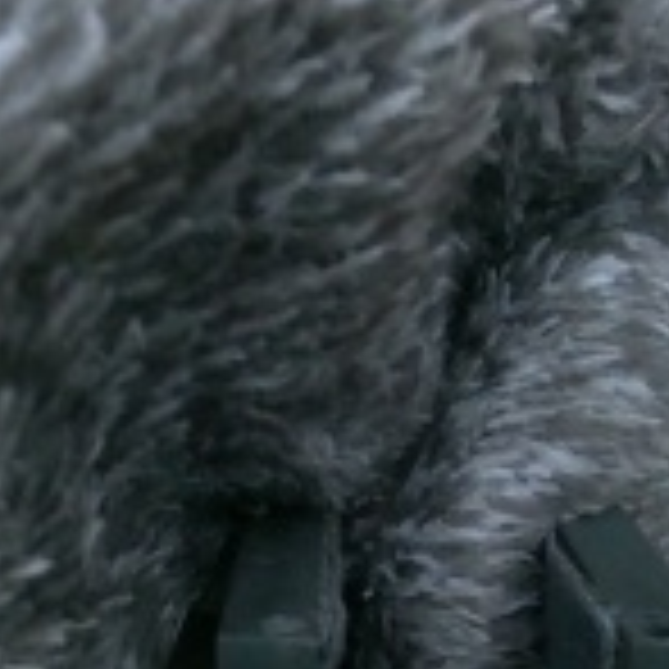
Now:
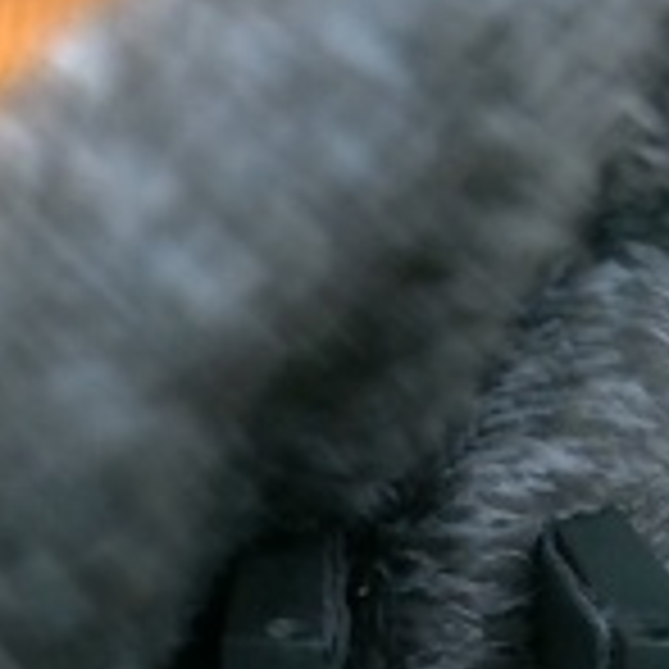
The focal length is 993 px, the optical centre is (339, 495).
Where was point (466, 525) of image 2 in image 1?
moved
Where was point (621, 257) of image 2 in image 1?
moved
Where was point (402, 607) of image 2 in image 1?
moved
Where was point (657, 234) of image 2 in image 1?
moved
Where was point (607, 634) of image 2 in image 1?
on the gripper
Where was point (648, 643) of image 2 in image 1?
on the gripper
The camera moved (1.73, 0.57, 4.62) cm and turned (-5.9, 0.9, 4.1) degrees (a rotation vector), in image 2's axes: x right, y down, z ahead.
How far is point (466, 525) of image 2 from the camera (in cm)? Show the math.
Match in image 1: it moved, so can't triangulate
Depth ~ 9.0 cm
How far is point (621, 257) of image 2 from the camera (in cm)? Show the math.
Match in image 1: it moved, so can't triangulate
Depth ~ 9.1 cm
